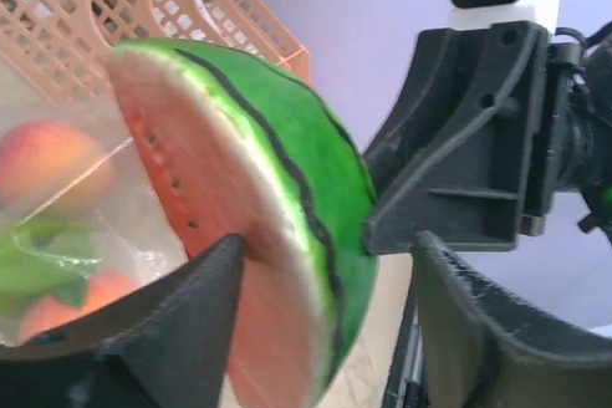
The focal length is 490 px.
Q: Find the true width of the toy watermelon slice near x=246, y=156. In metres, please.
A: approximately 0.073 metres
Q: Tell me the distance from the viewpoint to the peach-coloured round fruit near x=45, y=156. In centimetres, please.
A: approximately 31.7 centimetres
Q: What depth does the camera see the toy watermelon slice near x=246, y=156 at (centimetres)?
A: approximately 13.4 centimetres
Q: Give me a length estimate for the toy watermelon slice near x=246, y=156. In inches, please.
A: approximately 4.6 inches
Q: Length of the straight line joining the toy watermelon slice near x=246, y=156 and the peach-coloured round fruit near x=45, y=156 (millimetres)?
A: approximately 253 millimetres
